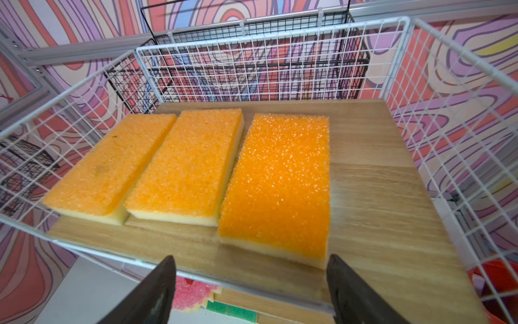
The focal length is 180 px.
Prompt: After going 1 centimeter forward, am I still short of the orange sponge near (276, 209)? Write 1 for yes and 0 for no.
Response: 1

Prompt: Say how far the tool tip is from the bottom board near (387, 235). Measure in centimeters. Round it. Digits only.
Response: 9

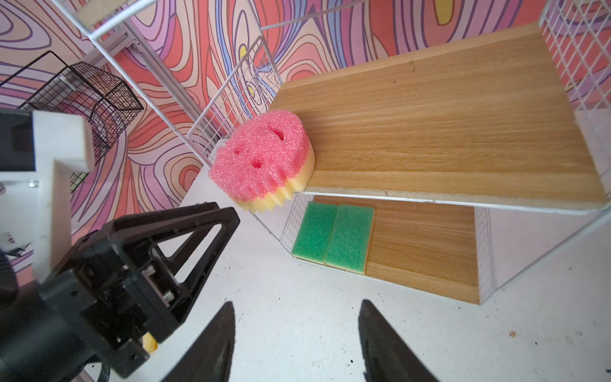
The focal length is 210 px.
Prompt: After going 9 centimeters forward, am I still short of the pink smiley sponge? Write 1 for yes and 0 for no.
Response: 1

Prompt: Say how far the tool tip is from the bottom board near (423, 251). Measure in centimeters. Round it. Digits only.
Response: 34

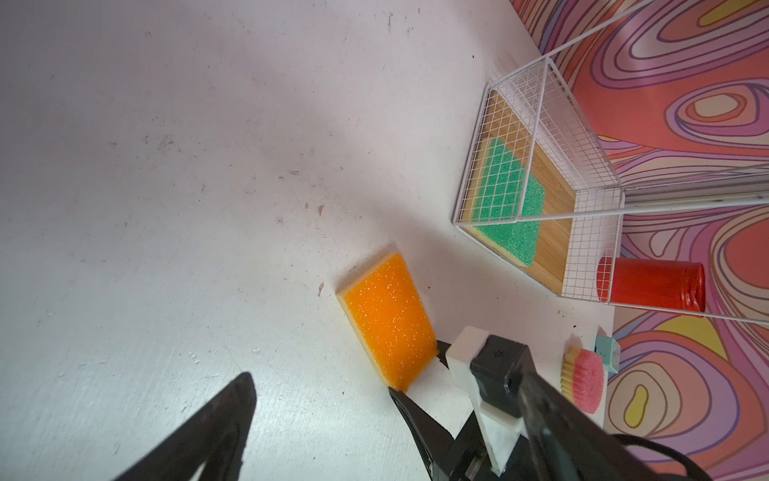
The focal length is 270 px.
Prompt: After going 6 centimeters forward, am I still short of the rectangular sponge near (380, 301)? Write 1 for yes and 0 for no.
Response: 1

